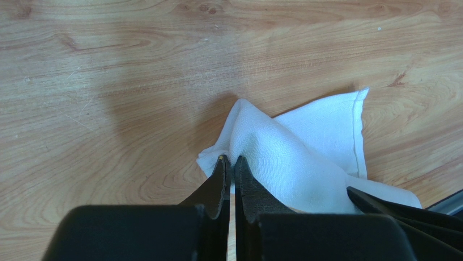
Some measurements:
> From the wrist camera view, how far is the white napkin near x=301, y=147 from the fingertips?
approx 5.6 centimetres
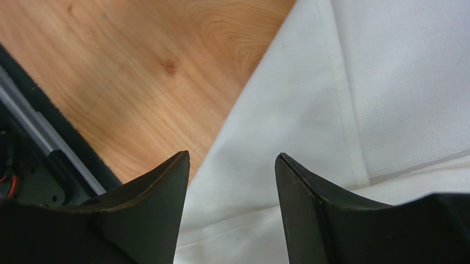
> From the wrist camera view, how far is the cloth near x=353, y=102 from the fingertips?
approx 9.6 centimetres
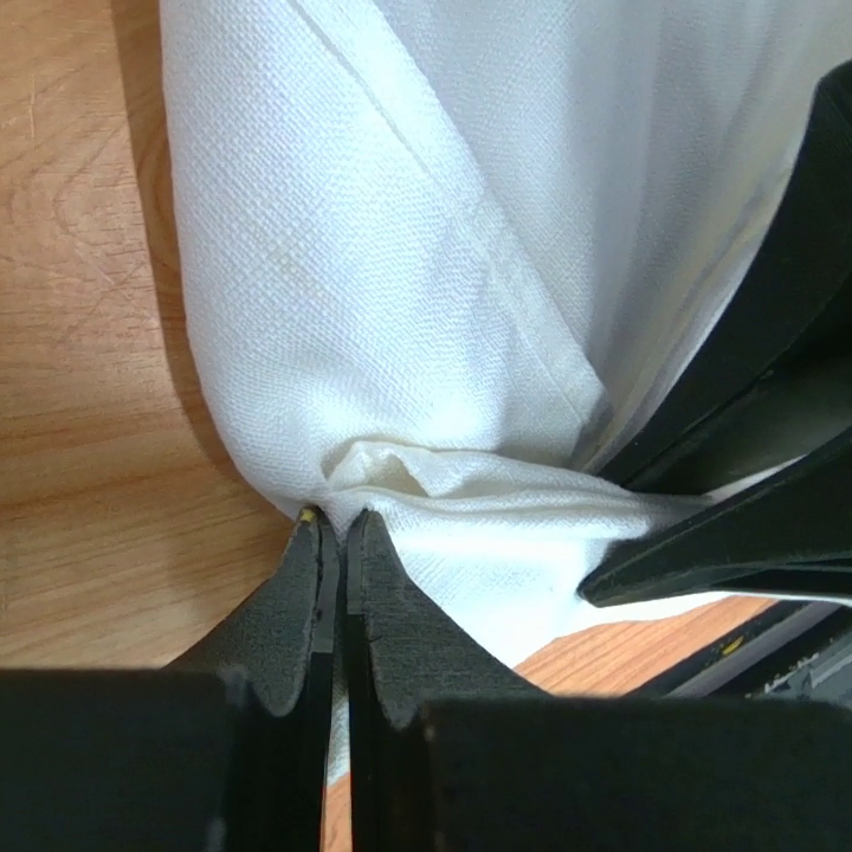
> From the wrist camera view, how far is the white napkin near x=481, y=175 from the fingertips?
approx 7.2 centimetres
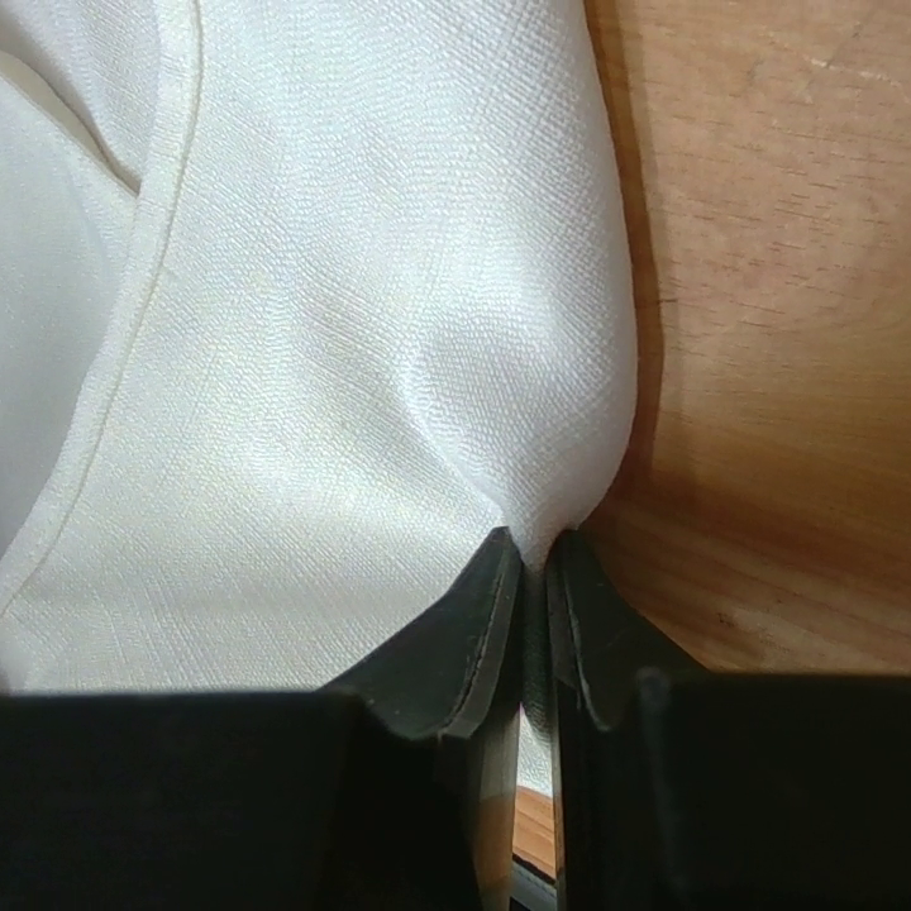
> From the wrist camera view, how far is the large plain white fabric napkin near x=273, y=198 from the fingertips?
approx 8.2 centimetres
